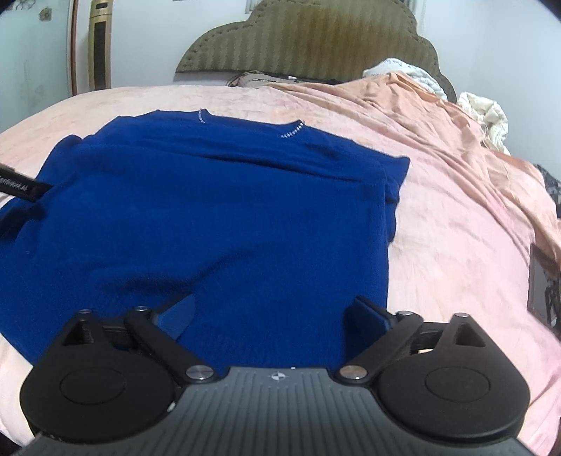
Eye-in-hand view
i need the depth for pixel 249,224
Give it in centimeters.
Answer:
20.3
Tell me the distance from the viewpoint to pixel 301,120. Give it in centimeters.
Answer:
41.0
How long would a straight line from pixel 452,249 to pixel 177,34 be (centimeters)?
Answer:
166.5
